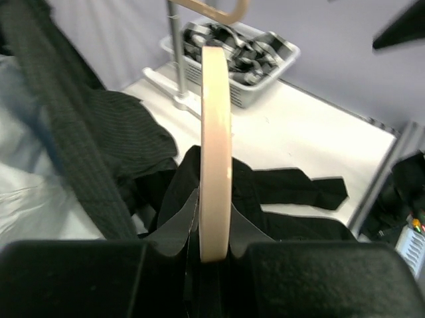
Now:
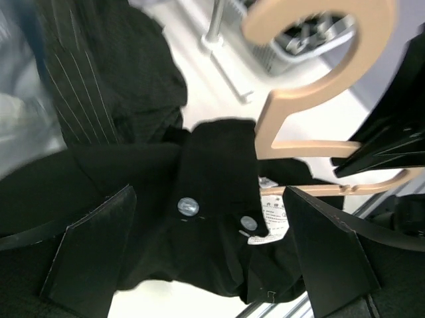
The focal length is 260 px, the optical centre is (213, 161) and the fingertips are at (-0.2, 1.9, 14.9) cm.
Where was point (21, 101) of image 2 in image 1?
[42, 177]
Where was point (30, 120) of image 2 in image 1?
[52, 191]
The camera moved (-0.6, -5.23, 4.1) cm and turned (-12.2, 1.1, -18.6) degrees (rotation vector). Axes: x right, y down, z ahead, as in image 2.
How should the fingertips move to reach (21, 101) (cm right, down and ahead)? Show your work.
Same point in image 1: (42, 177)
Lens distortion: small
Without the rotation = (42, 177) rotated by (12.2, -1.1, 18.6) degrees = (42, 63)
Parallax in y = 63 - 101 = -38 px
Pixels from centre = 63 - 161 = -98 px
Depth = (focal length * move down - pixels from centre * move ahead) / parallax = (260 * (-5.23) - (-98) * 4.1) / (-38) = (-1359.8 - (-401.8)) / (-38) = -958 / (-38) = 25.2 cm
Right of the camera ≈ -18.9 cm
Down from the camera ≈ -5.9 cm
From the fingertips = (right, down, depth) - fingertips = (-18.9, -5.9, 25.2) - (-0.2, 1.9, 14.9) = (-18.7, -7.8, 10.3) cm
Between the fingers? no
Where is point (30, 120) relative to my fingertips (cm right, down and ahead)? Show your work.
Same point in image 1: (52, 191)
Lens distortion: small
Without the rotation = (52, 191) rotated by (12.2, -1.1, 18.6) degrees = (50, 81)
Parallax in y = 81 - 120 = -39 px
Pixels from centre = 81 - 161 = -80 px
Depth = (focal length * move down - pixels from centre * move ahead) / parallax = (260 * (-5.23) - (-80) * 4.1) / (-39) = (-1359.8 - (-328)) / (-39) = -1031.8 / (-39) = 26.5 cm
Right of the camera ≈ -19.0 cm
Down from the camera ≈ -4.2 cm
From the fingertips = (right, down, depth) - fingertips = (-19.0, -4.2, 26.5) - (-0.2, 1.9, 14.9) = (-18.8, -6.1, 11.6) cm
Between the fingers? no
